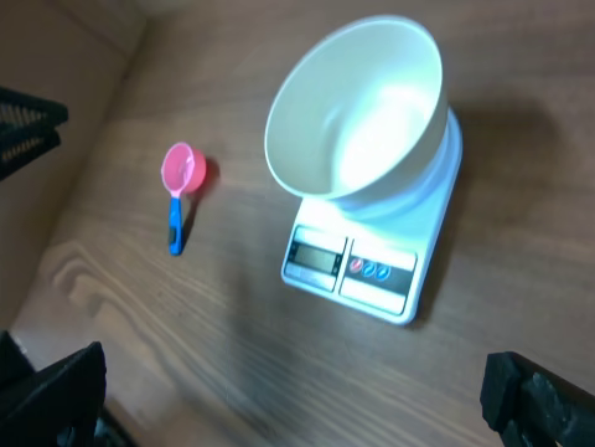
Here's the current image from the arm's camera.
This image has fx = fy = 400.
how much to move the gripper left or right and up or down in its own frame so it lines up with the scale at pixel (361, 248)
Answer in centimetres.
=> 5.4 centimetres right, 10.7 centimetres down.
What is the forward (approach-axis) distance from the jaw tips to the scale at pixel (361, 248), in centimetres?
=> Roughly 26.0 centimetres.
